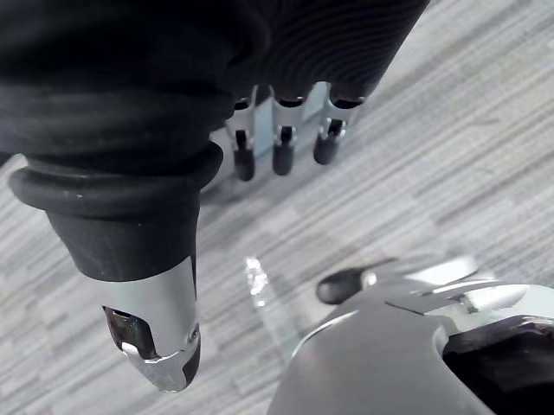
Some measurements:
Operator: Estimate the real-world distance between the surface at (x=485, y=89) and the surface at (x=515, y=246).
Robot: Around 30.7 cm, point to point.
Operator: For this image, determine the depth of the surface at (x=296, y=76).
Robot: About 8.0 cm from the camera.
Operator: Kindly provide the distance between the surface at (x=144, y=402) and the surface at (x=402, y=41).
Robot: ~81.6 cm
Operator: Which one is less deep in the scene, the surface at (x=485, y=89) or the surface at (x=181, y=381)?
Robot: Going with the surface at (x=181, y=381).
